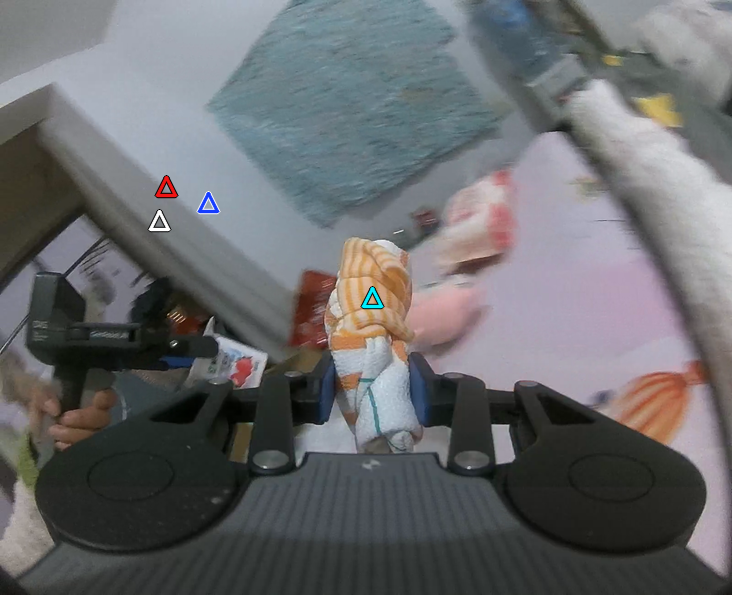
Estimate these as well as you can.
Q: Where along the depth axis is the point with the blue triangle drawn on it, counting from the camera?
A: 1653mm
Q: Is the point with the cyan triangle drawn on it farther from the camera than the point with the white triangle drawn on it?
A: No
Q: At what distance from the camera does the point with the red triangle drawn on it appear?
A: 1526mm
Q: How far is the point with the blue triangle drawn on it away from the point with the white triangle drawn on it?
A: 327mm
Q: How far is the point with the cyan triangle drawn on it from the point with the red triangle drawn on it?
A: 1870mm
